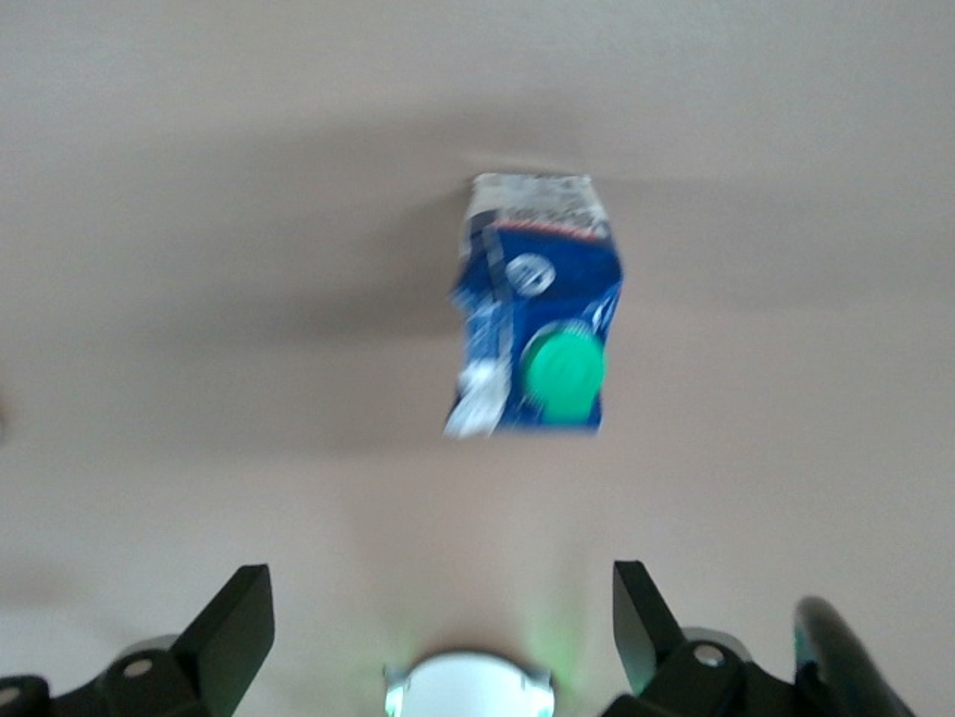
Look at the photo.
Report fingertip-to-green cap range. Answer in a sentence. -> The separation between the fingertips and the green cap measures 0.096 metres.
